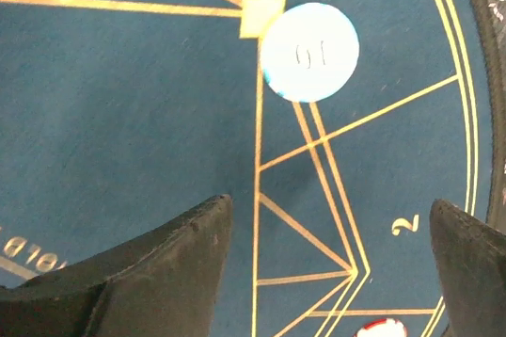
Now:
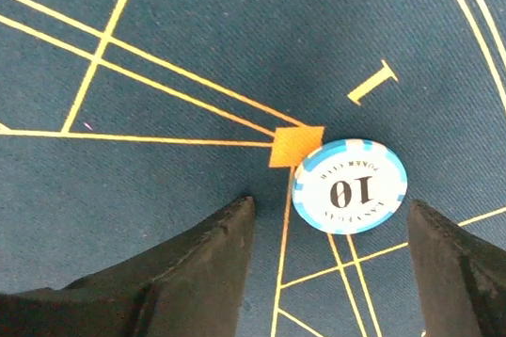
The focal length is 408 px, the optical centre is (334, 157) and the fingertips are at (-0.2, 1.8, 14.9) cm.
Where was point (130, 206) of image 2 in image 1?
[123, 76]
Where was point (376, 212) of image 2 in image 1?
[334, 79]
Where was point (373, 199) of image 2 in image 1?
[331, 62]
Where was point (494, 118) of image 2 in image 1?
out of view
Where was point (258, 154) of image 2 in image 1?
[230, 24]
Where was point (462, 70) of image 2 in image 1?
out of view
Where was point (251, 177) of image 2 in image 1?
[226, 47]
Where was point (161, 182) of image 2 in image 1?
[150, 50]
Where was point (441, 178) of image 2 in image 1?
[386, 49]
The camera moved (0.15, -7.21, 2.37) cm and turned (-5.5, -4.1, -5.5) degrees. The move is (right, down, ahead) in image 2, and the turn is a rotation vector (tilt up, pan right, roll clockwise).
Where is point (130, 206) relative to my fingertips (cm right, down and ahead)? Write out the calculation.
In image 1: (123, 76)
Lens distortion: small
Corrected for the turn = (123, 76) rotated by (5.5, 4.1, 5.5) degrees = (164, 19)
Parallax in y = 19 - 206 = -187 px
Pixels from centre = 19 - 157 = -138 px
Depth = (focal length × move down - pixels from centre × move ahead) / parallax = (408 × (-7.21) - (-138) × 2.37) / (-187) = (-2941.68 - (-327.06)) / (-187) = -2614.62 / (-187) = 14.0 cm
Right of the camera = (x - centre x) × depth / focal length = (130 - 334) × 14.0 / 408 = -7.0 cm
Down from the camera = (y - centre y) × depth / focal length = (206 - 157) × 14.0 / 408 = 1.7 cm
Offset = (right, down, depth) - fingertips = (-7.0, 1.7, 14.0) - (-0.2, 1.8, 14.9) = (-6.8, -0.1, -0.9) cm
Would the fingertips close on that exact spot? no
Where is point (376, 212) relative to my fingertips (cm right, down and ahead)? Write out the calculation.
In image 1: (334, 79)
Lens distortion: small
Corrected for the turn = (334, 79) rotated by (5.5, 4.1, 5.5) degrees = (373, 39)
Parallax in y = 39 - 212 = -173 px
Pixels from centre = 39 - 157 = -118 px
Depth = (focal length × move down - pixels from centre × move ahead) / parallax = (408 × (-7.21) - (-118) × 2.37) / (-173) = (-2941.68 - (-279.66)) / (-173) = -2662.02 / (-173) = 15.4 cm
Right of the camera = (x - centre x) × depth / focal length = (376 - 334) × 15.4 / 408 = 1.6 cm
Down from the camera = (y - centre y) × depth / focal length = (212 - 157) × 15.4 / 408 = 2.1 cm
Offset = (right, down, depth) - fingertips = (1.6, 2.1, 15.4) - (-0.2, 1.8, 14.9) = (1.8, 0.3, 0.5) cm
Would the fingertips close on that exact spot? yes
